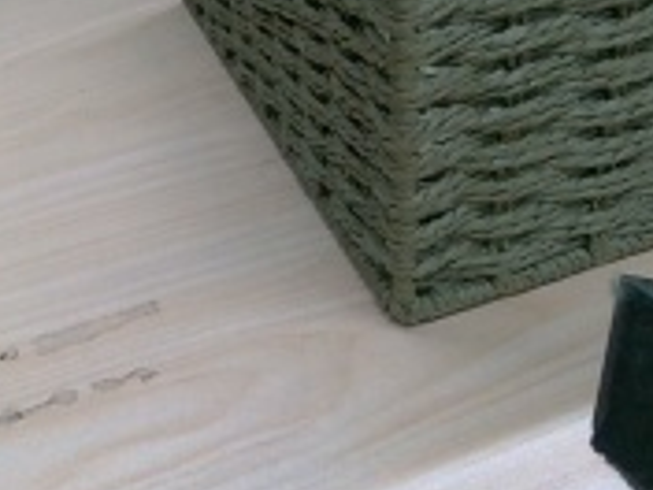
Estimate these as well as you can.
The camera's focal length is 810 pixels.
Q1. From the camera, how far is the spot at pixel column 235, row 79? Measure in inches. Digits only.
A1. 13.5

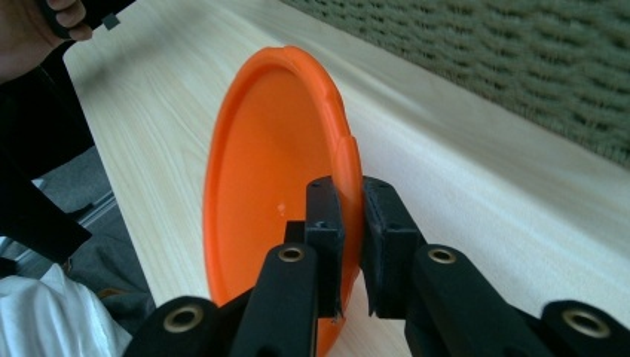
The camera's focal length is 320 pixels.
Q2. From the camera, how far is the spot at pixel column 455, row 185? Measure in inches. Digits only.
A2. 7.4

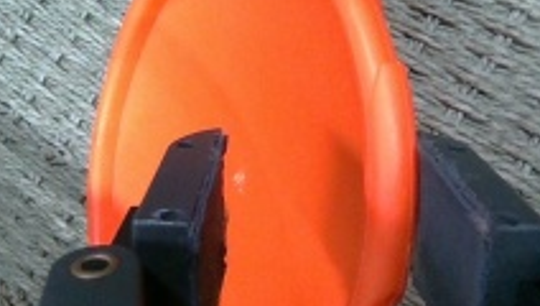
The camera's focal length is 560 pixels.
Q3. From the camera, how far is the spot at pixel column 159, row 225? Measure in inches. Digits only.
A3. 2.8

